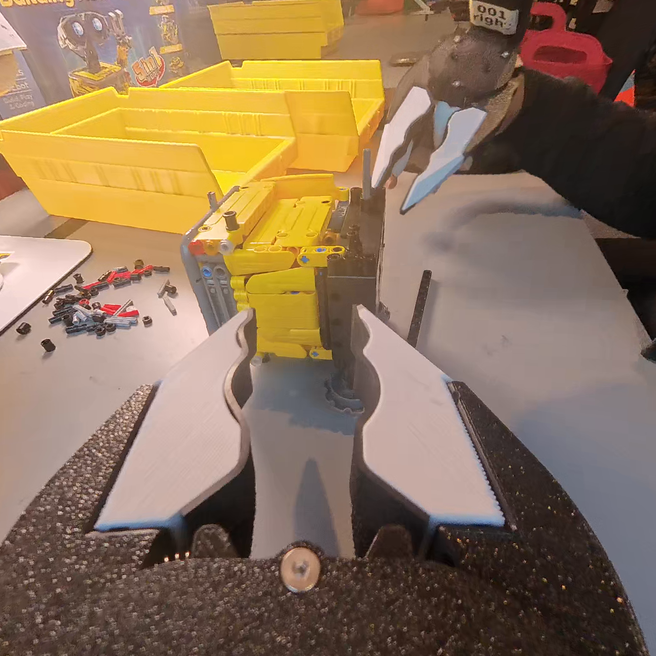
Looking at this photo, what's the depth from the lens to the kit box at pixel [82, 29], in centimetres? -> 49.4 centimetres
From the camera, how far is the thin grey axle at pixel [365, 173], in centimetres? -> 22.1 centimetres
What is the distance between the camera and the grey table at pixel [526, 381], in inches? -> 9.8 inches
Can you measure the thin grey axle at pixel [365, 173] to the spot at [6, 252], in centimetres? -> 38.9 centimetres
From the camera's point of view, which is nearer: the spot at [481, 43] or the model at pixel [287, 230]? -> The model at pixel [287, 230]
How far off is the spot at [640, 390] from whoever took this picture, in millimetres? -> 242 millimetres
